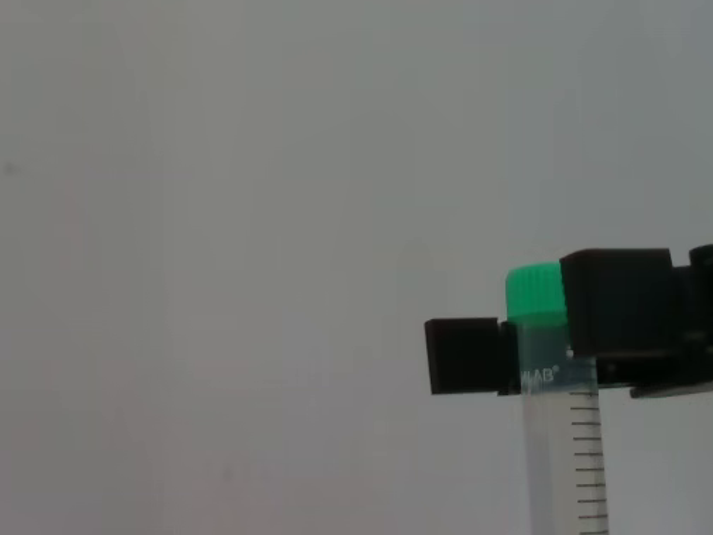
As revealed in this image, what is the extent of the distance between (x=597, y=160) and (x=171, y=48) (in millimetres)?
253

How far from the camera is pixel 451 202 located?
0.46 meters

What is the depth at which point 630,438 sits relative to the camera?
0.51m

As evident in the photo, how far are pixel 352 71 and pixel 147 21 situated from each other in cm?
10.5

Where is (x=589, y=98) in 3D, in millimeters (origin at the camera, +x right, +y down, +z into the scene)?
(137, -100, 507)

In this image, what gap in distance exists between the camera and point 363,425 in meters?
0.43

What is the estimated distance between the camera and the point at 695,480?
52.5cm

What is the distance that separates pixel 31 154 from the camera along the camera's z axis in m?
0.38

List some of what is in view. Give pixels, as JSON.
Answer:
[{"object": "tube", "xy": [559, 475]}]

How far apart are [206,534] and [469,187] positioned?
222 millimetres

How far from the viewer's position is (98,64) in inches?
15.56

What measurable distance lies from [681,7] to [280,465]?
1.231 ft

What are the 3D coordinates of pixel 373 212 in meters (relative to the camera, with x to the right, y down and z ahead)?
(0.009, -0.029, 0.444)

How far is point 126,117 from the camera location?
39.8 cm

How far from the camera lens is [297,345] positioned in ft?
1.38
